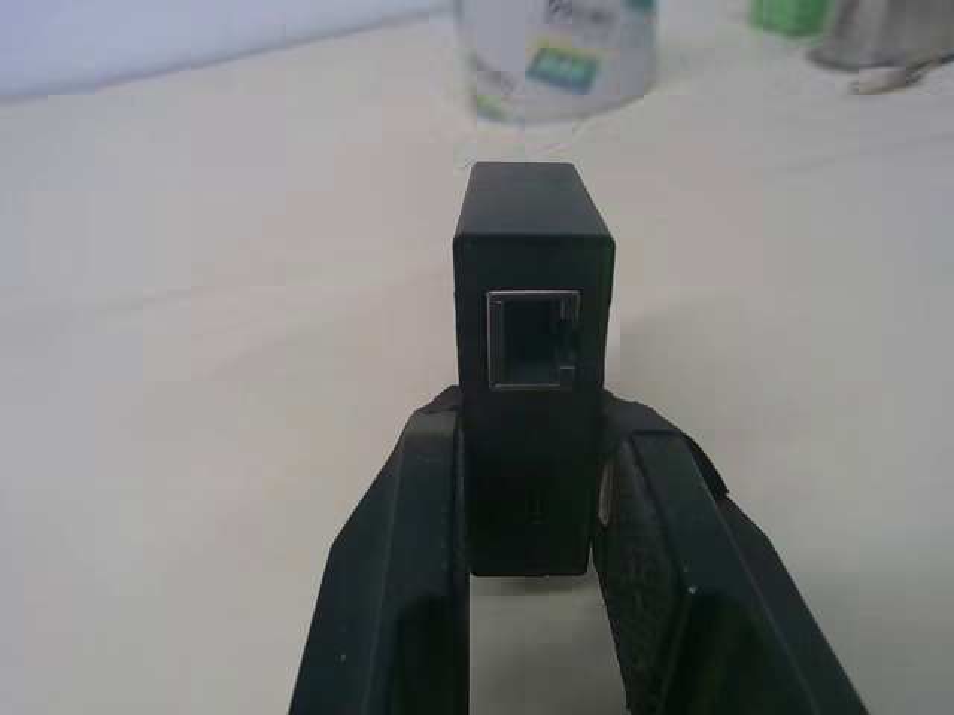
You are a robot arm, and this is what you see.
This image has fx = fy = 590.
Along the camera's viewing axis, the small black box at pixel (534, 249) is 7.5 centimetres out.
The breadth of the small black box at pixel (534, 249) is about 1.9 centimetres.
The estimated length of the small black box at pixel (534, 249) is 7.0 centimetres.
